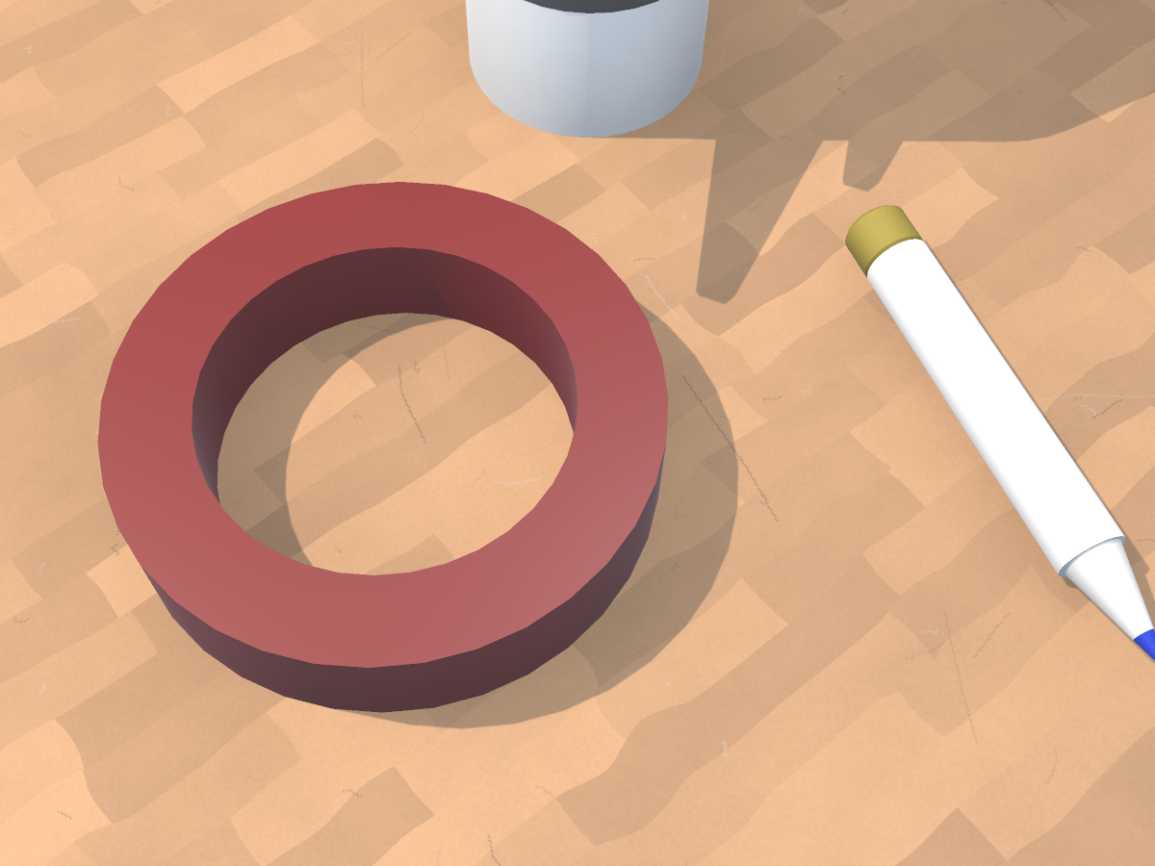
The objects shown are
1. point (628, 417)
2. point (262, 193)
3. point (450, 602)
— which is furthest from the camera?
point (262, 193)

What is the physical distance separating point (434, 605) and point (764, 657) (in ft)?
0.222

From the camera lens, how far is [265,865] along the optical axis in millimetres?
251

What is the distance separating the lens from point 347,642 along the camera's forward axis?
0.248 metres

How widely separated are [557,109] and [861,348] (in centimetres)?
9.4

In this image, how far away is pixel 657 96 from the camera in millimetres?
337

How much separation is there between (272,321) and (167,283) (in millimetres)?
23

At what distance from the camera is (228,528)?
0.850ft

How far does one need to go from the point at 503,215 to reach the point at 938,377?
0.100 meters

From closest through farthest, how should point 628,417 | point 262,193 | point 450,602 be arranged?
point 450,602, point 628,417, point 262,193

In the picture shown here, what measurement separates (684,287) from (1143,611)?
0.120 metres

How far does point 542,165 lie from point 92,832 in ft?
0.592

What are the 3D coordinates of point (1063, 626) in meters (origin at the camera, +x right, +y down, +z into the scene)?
(0.097, 0.039, 0.278)

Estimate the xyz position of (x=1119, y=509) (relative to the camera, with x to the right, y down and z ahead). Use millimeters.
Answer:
(114, 16, 291)

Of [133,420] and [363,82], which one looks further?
[363,82]

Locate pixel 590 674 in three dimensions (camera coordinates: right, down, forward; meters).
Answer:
(0.003, 0.047, 0.271)

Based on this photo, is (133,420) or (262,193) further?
(262,193)

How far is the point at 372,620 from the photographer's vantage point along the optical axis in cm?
25.0

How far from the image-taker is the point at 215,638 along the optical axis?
0.255m

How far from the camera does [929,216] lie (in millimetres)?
331

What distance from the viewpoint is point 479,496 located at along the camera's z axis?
0.290 metres

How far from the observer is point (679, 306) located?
12.44 inches
